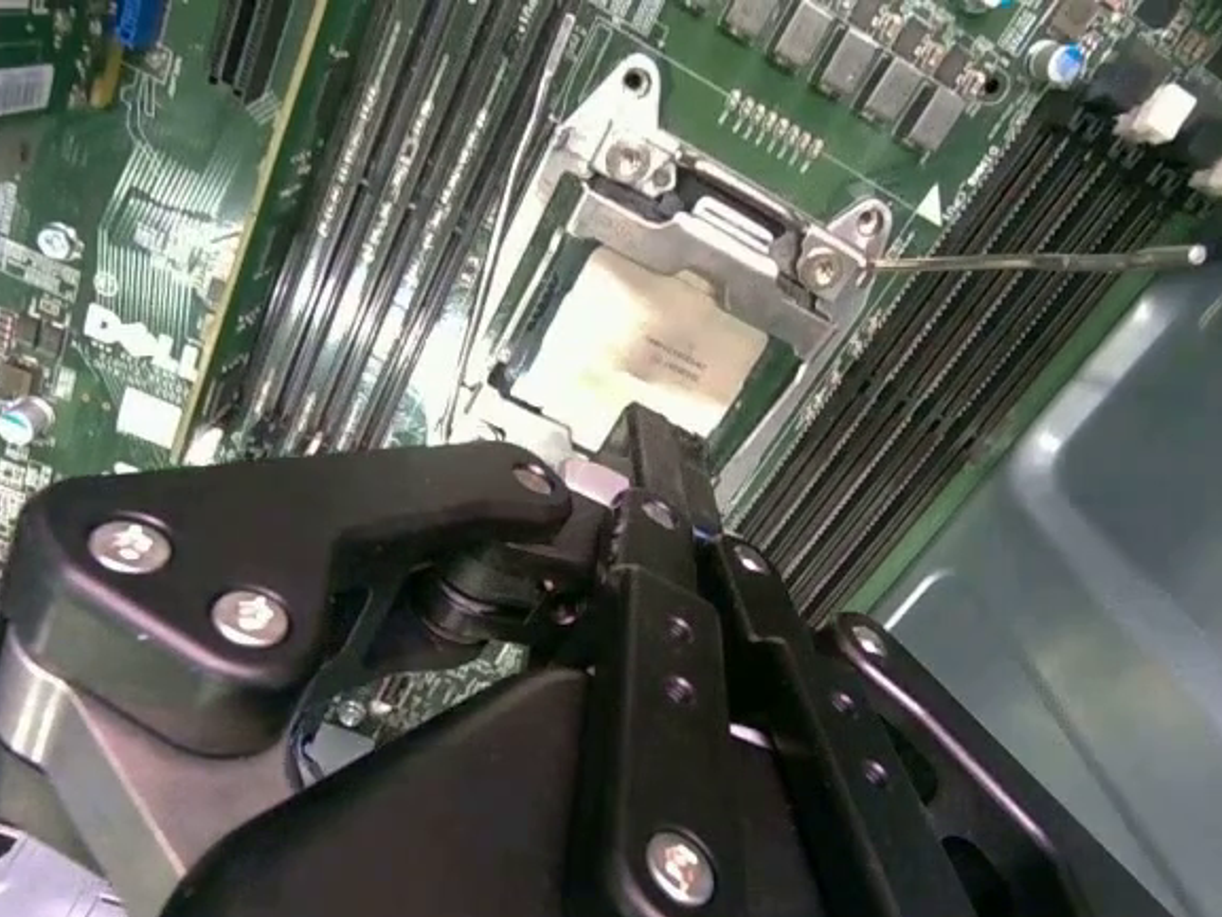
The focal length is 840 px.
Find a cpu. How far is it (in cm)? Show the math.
Position in the image: (647, 350)
Opposite edges: (589, 446), (694, 277)
Size in the image = sqrt((694 - 589)^2 + (446 - 277)^2) = 199 px
Physical size: about 4.4 cm
Depth = focal length * physical size / size in the image = 840 * 4.4 / 199 = 18.6 cm
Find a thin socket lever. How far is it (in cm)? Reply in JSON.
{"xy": [1040, 261], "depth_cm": 17.8}
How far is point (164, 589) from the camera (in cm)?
6.7
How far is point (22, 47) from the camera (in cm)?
12.5
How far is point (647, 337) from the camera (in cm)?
18.1
